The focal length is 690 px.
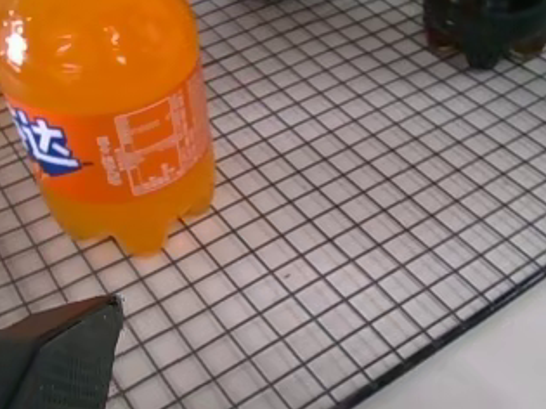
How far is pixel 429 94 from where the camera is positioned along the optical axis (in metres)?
0.307

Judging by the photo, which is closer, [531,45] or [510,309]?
[510,309]

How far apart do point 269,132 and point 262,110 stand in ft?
0.053

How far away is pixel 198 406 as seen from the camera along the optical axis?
0.207 meters

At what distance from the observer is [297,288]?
0.237m

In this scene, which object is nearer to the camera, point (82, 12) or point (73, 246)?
point (82, 12)

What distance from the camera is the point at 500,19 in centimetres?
29.2

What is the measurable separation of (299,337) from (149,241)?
6.3 centimetres

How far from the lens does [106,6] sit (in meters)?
0.188

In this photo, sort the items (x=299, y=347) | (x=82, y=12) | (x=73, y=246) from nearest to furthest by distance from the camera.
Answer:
(x=82, y=12)
(x=299, y=347)
(x=73, y=246)

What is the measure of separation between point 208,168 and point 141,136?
0.141ft

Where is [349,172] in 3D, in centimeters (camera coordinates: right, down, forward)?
(3.0, -1.2, 27.5)

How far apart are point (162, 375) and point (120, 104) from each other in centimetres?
8.5

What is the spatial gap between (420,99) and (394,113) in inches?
0.60

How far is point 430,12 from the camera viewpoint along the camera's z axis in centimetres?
31.3

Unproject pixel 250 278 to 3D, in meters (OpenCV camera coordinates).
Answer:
(-0.008, 0.026, 0.241)

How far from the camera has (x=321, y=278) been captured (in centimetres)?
23.8

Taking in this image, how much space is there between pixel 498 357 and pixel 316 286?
64mm

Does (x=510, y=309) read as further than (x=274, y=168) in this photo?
No

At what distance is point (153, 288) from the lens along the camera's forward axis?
9.45 inches

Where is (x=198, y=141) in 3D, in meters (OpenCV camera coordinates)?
(-0.025, -0.021, 0.231)

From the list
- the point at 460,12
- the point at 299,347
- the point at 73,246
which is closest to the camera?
the point at 299,347

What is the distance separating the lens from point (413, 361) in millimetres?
212
